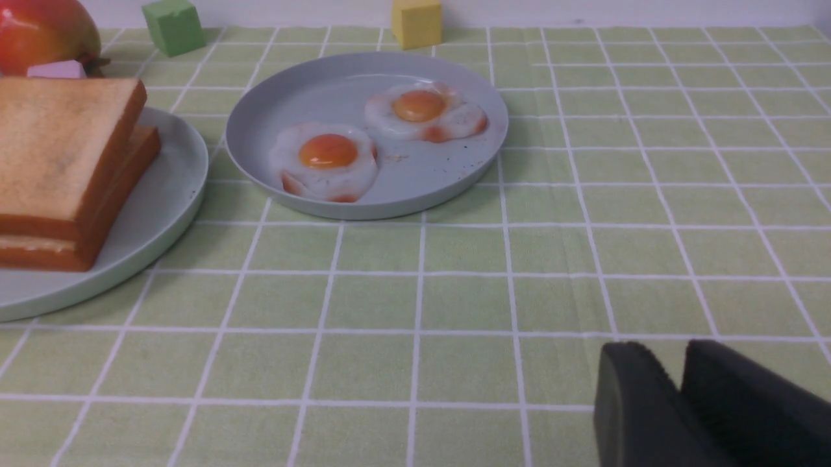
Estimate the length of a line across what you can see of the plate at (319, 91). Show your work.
Actual span ≈ 18.4 cm
Edges: (228, 147), (507, 124)
Span in the image = √((507 − 228)² + (147 − 124)²) = 280 px
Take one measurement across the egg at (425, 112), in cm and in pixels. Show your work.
Actual span ≈ 8.5 cm
Edges: (364, 112), (484, 112)
Span in the image = 484 − 364 = 120 px
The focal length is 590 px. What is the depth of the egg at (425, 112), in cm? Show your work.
Depth = focal length × actual span ÷ span in the image = 590 × 8.5 ÷ 120 = 41.8 cm
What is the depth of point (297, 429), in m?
0.250
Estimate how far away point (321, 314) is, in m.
0.295
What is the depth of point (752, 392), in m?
0.089
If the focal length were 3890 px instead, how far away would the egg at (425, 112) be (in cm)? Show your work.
Depth = focal length × actual span ÷ span in the image = 3890 × 8.5 ÷ 120 = 275.5 cm
